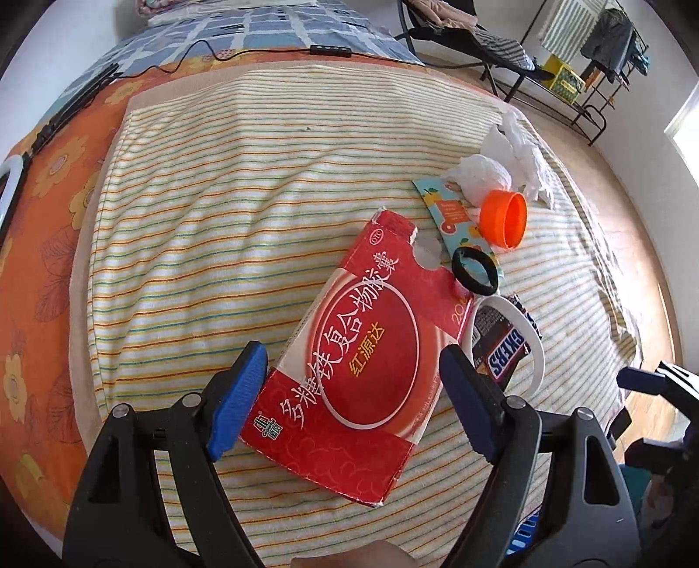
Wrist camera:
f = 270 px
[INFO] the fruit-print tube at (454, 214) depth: 18.7 cm
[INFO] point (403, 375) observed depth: 11.8 cm
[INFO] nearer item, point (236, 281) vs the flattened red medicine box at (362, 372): The flattened red medicine box at (362, 372)
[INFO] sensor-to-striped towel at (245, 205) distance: 15.8 cm
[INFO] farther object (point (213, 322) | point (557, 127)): Point (557, 127)
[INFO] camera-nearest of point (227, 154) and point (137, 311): Point (137, 311)
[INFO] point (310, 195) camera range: 17.2 cm
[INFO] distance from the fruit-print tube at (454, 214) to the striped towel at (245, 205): 14.7 cm
